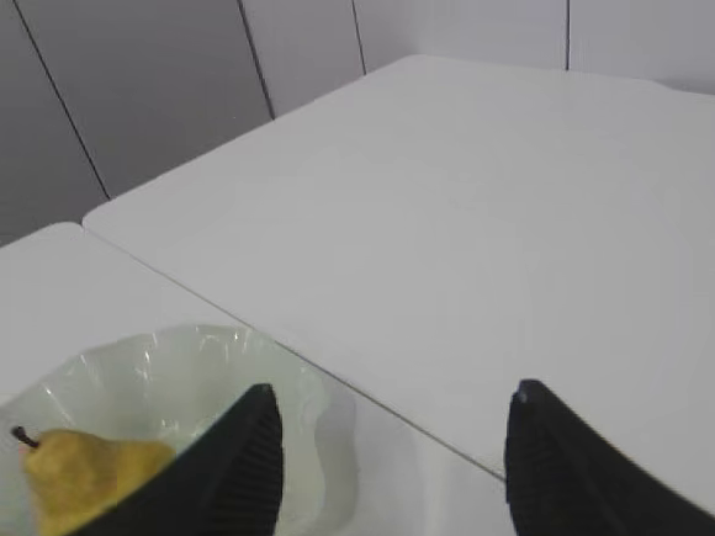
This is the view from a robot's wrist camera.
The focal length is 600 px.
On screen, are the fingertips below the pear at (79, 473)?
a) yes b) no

b

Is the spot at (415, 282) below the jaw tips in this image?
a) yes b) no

b

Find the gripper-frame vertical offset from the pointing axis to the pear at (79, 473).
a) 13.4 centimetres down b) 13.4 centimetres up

a

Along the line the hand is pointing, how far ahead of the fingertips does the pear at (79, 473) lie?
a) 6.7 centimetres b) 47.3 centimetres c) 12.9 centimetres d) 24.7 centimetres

c

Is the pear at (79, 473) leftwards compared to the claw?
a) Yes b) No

a

